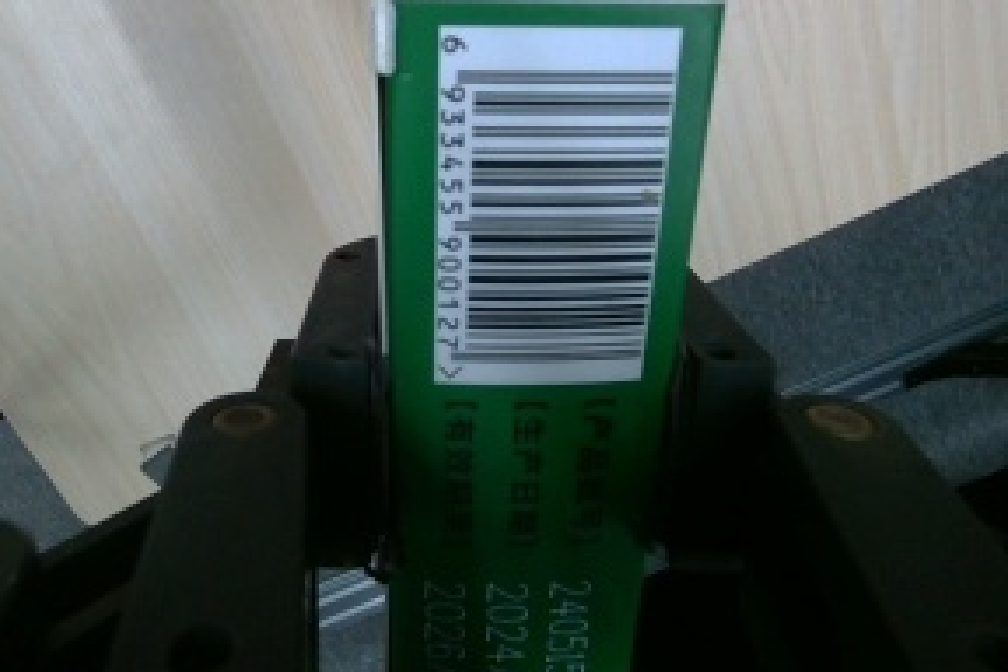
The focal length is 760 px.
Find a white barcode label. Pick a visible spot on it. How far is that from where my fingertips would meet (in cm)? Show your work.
Where the fingertips would meet: at (489, 295), depth ≈ 11.2 cm
White barcode label: at (558, 92), depth ≈ 6.8 cm
Forward = object depth - fingertip depth = 6.8 - 11.2 = -4.4 cm
Right of the fingertips ≈ 0.3 cm
Down from the fingertips ≈ -2.1 cm
Straight-line distance = sqrt(forward^2 + right^2 + down^2) = sqrt((-4.4)^2 + 0.3^2 + (-2.1)^2) = 4.9 cm
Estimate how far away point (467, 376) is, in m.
0.077
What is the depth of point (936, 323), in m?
1.215
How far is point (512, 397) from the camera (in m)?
0.078
